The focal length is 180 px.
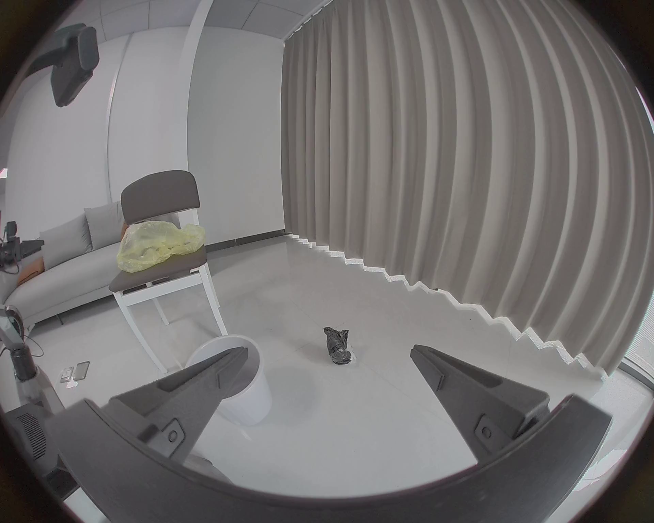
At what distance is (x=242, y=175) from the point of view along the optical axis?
73.78 inches

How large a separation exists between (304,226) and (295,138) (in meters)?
1.079

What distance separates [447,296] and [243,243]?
2.263 m

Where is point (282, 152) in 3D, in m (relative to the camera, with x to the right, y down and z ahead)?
(-0.605, -1.454, 2.068)

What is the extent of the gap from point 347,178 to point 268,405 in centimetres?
149.6

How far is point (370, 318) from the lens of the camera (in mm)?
917

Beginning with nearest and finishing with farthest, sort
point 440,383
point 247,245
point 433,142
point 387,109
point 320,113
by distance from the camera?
point 440,383 < point 433,142 < point 387,109 < point 320,113 < point 247,245

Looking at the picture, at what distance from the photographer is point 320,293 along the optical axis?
114.8 centimetres

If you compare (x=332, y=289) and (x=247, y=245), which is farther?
(x=247, y=245)

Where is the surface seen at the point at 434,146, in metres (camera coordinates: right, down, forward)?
(0.632, -0.679, 0.825)

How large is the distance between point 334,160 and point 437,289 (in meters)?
1.367

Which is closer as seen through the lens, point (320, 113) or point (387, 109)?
point (387, 109)

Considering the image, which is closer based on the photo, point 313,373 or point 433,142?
point 313,373

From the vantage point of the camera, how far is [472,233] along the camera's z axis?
2.723ft

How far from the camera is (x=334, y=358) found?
1.972 feet

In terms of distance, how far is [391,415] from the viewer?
1.463 feet

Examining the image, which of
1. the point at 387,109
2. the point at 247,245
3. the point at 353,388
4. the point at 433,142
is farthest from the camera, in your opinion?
the point at 247,245

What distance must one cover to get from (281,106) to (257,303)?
2471mm

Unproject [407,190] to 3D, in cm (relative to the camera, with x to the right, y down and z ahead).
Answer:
(53.1, -47.2, 106.5)

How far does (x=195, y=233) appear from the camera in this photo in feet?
1.937

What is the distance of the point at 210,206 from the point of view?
1.749m

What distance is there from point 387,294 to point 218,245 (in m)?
1.959

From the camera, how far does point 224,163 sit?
1.693m
